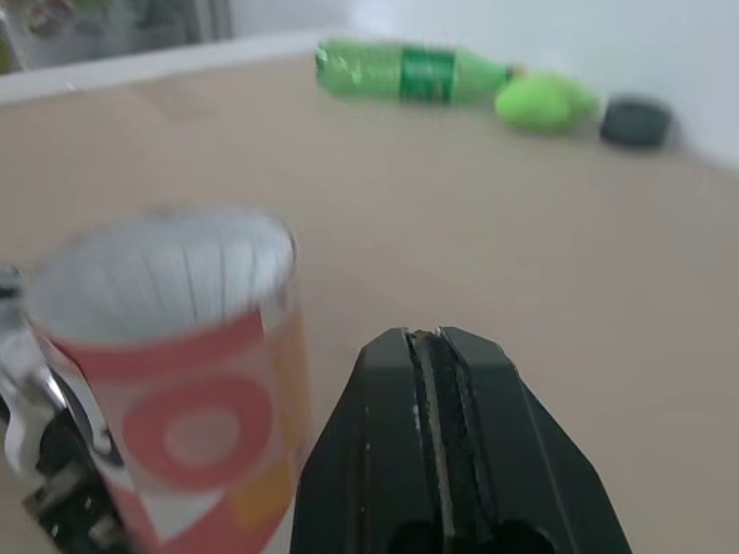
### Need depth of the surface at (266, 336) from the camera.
15.0 centimetres.

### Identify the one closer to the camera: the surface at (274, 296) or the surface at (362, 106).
The surface at (274, 296).

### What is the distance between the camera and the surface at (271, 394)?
16.0 centimetres.

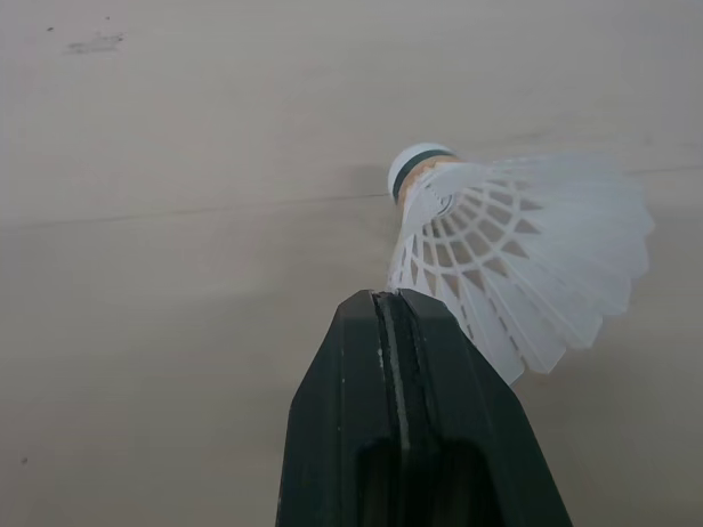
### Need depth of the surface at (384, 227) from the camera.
15.4 centimetres.

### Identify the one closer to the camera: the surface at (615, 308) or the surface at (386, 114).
The surface at (615, 308).

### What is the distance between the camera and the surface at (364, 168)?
17.2 centimetres.

